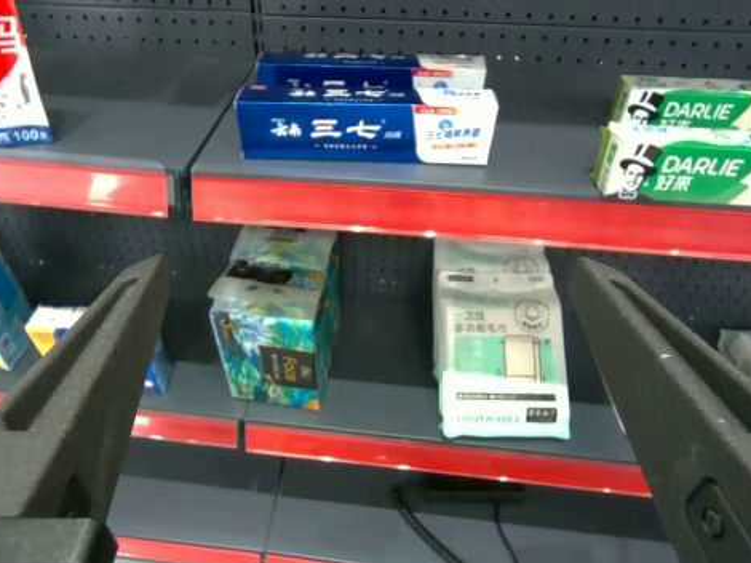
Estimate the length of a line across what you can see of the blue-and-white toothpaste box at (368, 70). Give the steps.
Physical size ≈ 22.5 cm
Edge pixels: (257, 68), (484, 73)
Apparent size = √((484 − 257)² + (73 − 68)²) = 227 px
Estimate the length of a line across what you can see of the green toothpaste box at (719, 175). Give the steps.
Physical size ≈ 5.9 cm
Edge pixels: (718, 203), (722, 130)
Apparent size = √((722 − 718)² + (203 − 130)²) = 73 px
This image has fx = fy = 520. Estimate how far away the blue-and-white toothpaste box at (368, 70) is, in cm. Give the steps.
Depth = focal length × physical size / apparent size = 520 × 22.5 / 227 = 51.5 cm
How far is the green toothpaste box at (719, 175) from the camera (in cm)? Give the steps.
Depth = focal length × physical size / apparent size = 520 × 5.9 / 73 = 42.0 cm
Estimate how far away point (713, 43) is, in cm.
60.8
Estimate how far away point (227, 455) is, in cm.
107.5
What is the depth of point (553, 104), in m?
0.580
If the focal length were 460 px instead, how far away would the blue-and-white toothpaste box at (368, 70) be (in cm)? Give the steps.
Depth = focal length × physical size / apparent size = 460 × 22.5 / 227 = 45.6 cm
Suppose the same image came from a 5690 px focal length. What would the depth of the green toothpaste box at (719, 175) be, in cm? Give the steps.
Depth = focal length × physical size / apparent size = 5690 × 5.9 / 73 = 459.9 cm
